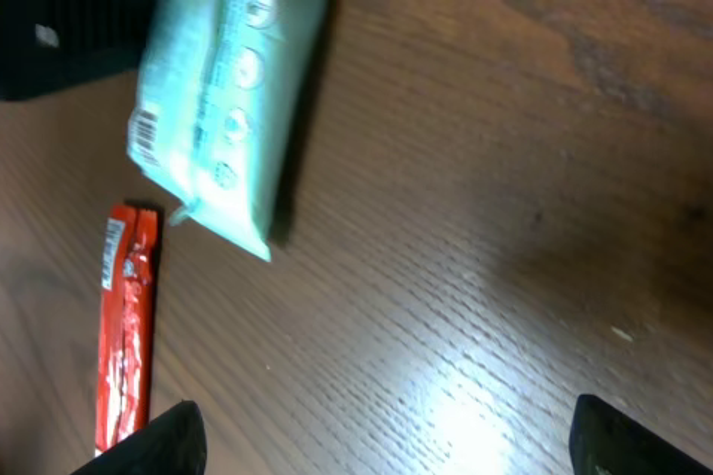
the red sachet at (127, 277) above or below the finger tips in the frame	above
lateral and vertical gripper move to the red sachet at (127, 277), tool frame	left 118 mm / down 27 mm
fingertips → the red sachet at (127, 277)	176 mm
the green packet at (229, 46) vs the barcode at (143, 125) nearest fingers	the green packet
